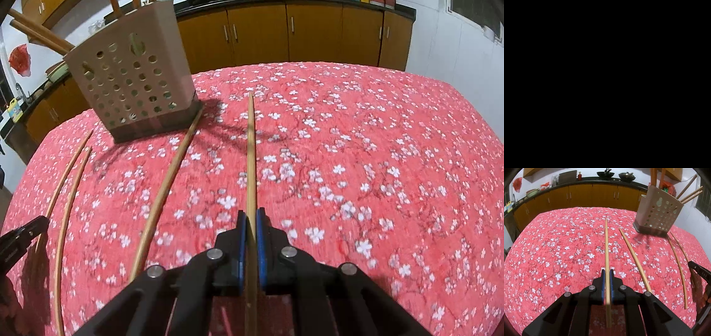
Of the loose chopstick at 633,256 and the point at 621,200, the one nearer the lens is the loose chopstick at 633,256.
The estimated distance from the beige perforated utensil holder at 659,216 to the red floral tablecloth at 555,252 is 26.9 cm.
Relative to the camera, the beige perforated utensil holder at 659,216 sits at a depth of 16.7 cm.
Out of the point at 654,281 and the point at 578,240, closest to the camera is the point at 654,281.
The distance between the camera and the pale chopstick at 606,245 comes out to 16.0 cm.
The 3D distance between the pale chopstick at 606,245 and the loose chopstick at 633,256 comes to 5.8 cm.
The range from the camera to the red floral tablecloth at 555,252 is 14.3 cm.
